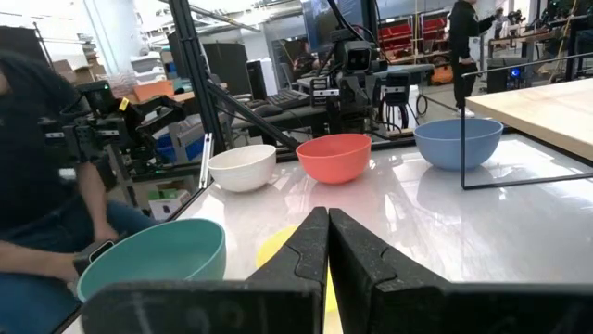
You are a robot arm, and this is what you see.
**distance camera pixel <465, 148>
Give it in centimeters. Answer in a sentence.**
The z-distance from the camera to pixel <465, 148> is 50.6 centimeters.

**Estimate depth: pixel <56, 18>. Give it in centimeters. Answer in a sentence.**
The camera is separated from pixel <56, 18> by 340.2 centimeters.

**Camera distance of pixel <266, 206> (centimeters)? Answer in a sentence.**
The depth of pixel <266, 206> is 56.8 centimeters.

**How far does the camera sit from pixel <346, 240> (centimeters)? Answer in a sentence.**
Measured from the camera, pixel <346, 240> is 7.8 centimeters away.

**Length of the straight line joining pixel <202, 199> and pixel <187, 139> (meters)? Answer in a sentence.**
Between pixel <202, 199> and pixel <187, 139>, the distance is 2.079 meters.

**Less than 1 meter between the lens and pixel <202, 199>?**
yes

